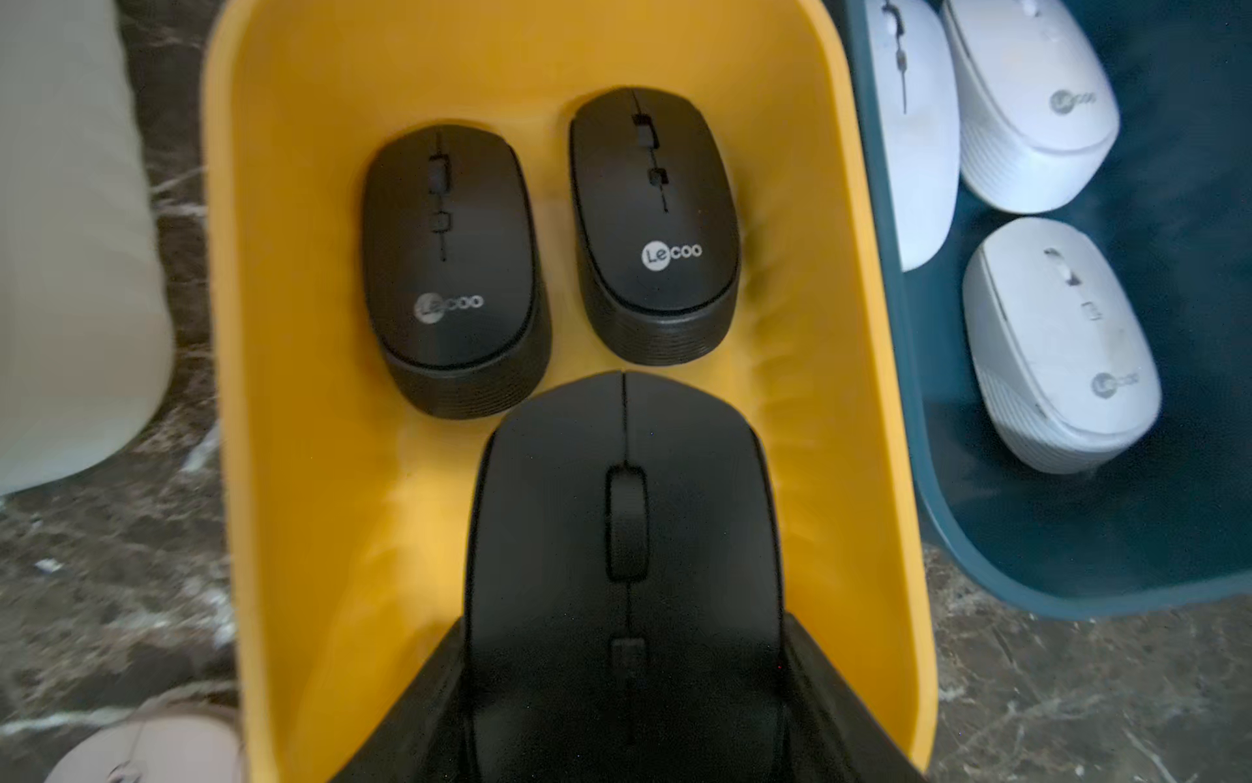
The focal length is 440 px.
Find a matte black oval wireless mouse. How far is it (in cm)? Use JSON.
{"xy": [624, 541], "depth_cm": 7.2}
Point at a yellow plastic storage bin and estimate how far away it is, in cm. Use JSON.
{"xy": [304, 340], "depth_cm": 12.2}
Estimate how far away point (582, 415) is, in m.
0.078
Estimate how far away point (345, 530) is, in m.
0.128
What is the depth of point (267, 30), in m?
0.109
